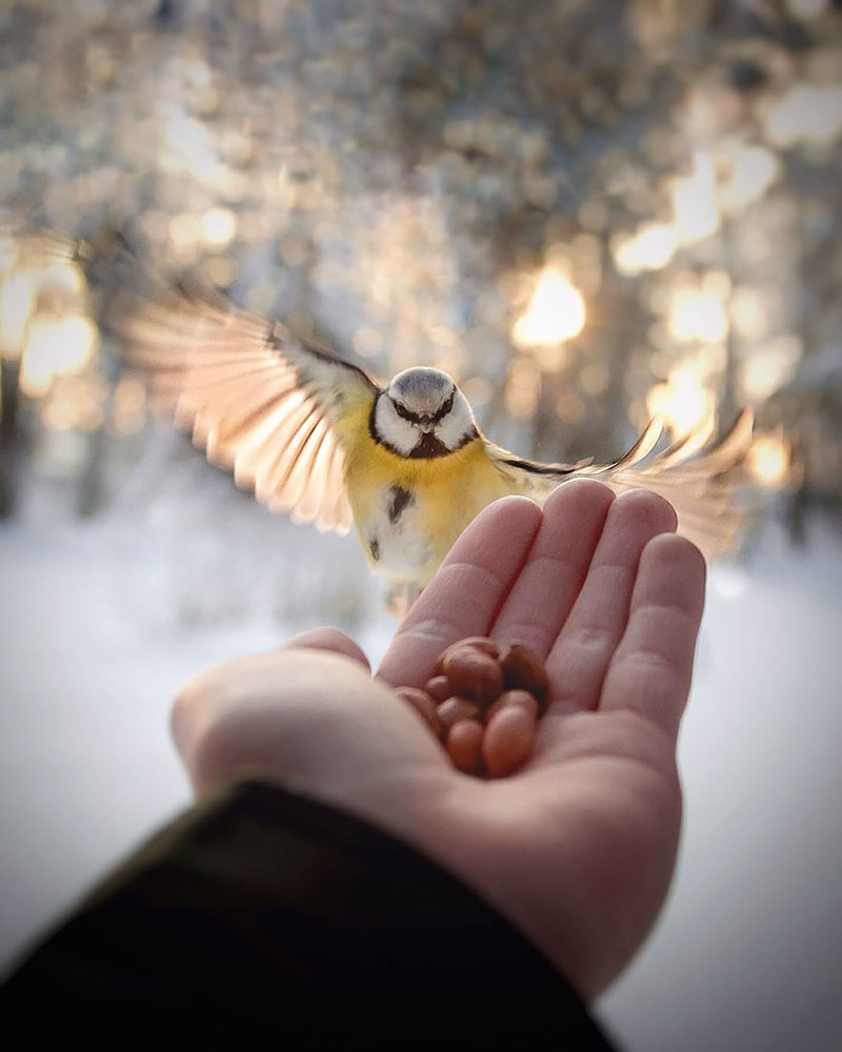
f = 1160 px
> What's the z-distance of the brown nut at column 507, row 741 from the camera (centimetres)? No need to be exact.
20
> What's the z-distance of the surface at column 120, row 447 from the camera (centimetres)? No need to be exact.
34
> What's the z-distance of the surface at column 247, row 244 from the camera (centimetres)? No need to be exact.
34
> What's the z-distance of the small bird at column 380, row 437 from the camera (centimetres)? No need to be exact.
31
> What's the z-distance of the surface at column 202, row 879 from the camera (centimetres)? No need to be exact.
16
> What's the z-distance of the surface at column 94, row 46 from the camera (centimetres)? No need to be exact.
33
